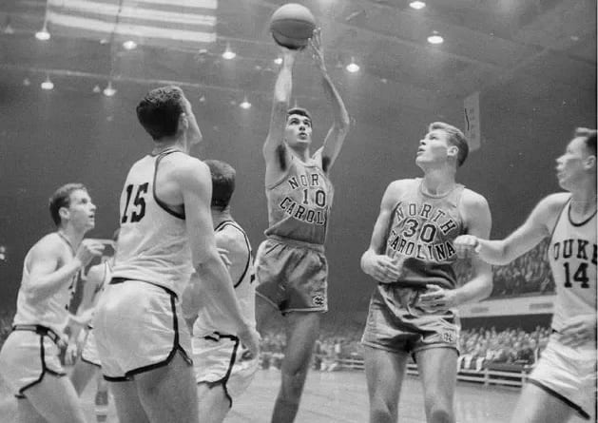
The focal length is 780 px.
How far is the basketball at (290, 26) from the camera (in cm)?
437.5
